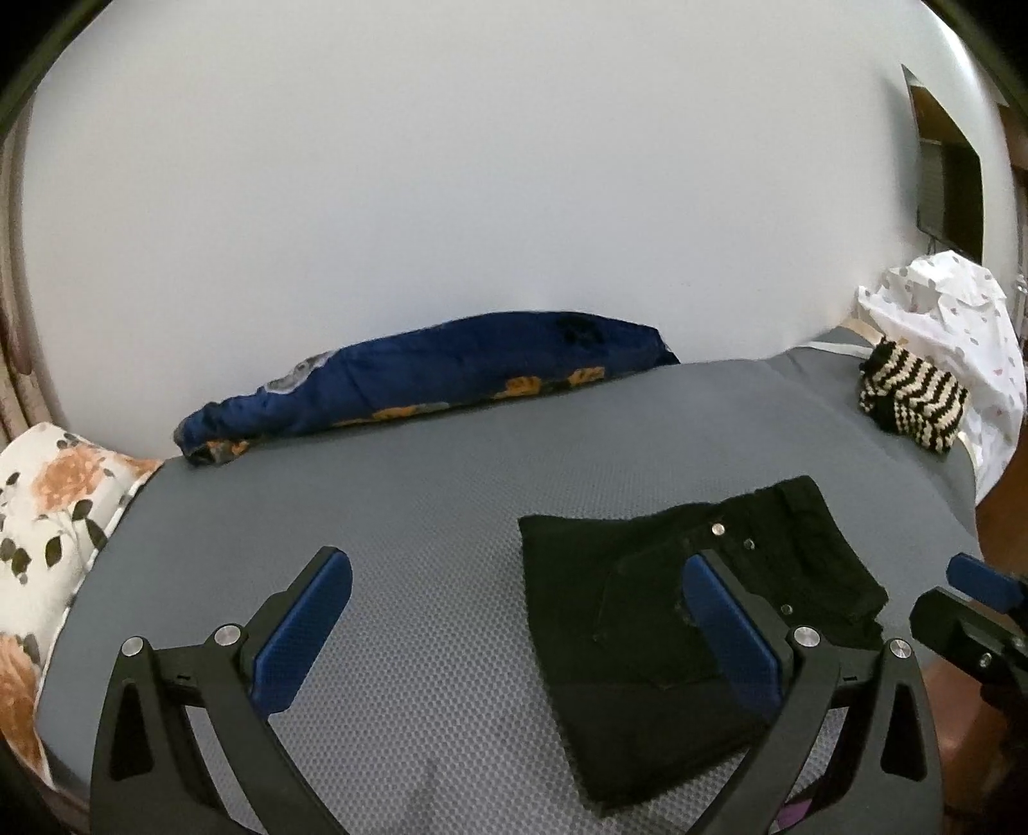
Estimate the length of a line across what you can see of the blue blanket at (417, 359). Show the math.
Actual span ≈ 12.3 cm
Edge pixels: (411, 331), (429, 412)
Span in the image = √((429 - 411)² + (412 - 331)²) = 83 px
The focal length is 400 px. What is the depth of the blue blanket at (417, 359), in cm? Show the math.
Distance from the camera = focal length · actual span / span in the image = 400 · 12.3 / 83 = 59.3 cm
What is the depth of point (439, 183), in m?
0.493
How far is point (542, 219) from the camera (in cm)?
55.0
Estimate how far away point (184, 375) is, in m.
0.546
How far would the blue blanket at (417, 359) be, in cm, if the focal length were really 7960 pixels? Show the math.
Distance from the camera = focal length · actual span / span in the image = 7960 · 12.3 / 83 = 1179.6 cm
